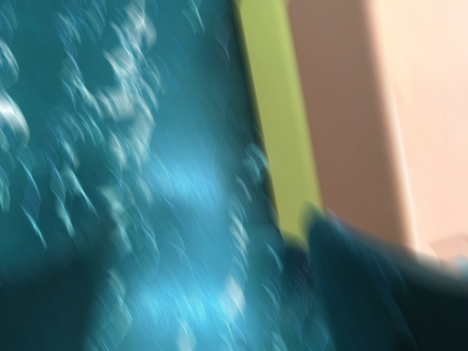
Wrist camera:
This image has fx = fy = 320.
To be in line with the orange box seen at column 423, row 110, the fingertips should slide 4.3 inches to the right.
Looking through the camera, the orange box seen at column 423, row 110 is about 6.2 inches away.
